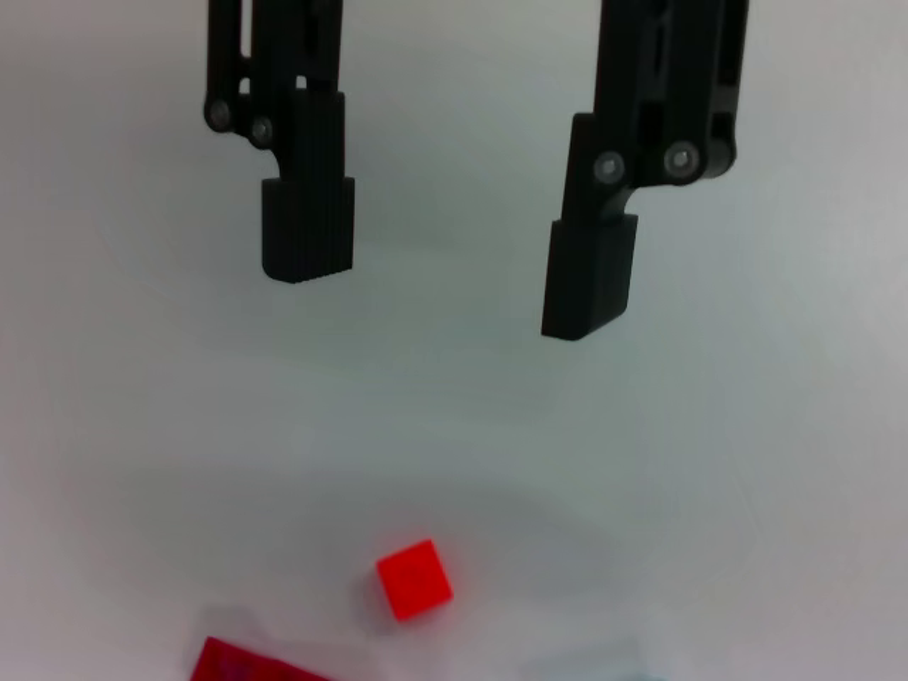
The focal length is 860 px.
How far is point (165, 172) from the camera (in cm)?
26.2
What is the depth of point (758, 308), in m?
0.251
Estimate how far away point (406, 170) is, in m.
0.264
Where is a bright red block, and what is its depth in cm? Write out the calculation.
Pixel: (412, 575)
Opposite edges: (402, 551), (426, 610)
Apparent size = √((426 − 402)² + (610 − 551)²) = 64 px
Real size ≈ 1.6 cm
Depth = focal length × real size ÷ apparent size = 860 × 1.6 ÷ 64 = 21.5 cm
